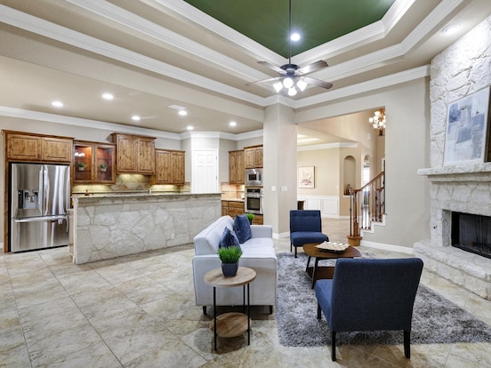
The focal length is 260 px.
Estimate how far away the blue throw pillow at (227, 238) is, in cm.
277.5
